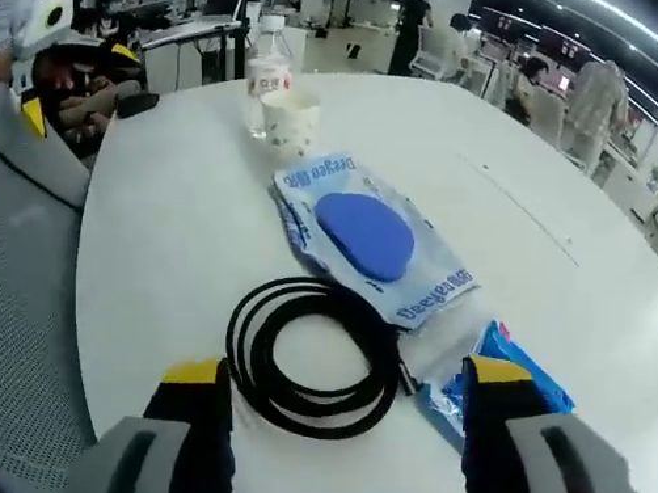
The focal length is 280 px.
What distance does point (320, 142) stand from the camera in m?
0.38

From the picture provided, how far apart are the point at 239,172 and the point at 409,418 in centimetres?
30.6

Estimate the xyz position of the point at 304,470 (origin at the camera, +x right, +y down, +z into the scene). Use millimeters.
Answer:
(-17, 137, 128)

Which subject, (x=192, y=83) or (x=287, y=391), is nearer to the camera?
(x=287, y=391)

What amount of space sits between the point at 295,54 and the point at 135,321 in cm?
213.4

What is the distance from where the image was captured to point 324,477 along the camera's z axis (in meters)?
0.13

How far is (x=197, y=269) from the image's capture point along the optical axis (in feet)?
0.71

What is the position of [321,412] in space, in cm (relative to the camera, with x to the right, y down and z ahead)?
(-0.6, 10.3, 15.0)

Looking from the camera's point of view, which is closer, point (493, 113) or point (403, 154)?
point (403, 154)

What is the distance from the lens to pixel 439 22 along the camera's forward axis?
208.4 centimetres

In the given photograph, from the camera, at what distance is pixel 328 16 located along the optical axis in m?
4.18

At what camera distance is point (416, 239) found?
0.26 meters

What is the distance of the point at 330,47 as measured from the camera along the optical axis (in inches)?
172.17

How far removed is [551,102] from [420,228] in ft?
7.98

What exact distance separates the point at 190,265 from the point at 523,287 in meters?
0.33

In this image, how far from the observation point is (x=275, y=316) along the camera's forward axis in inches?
7.55

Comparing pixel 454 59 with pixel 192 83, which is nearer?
pixel 192 83
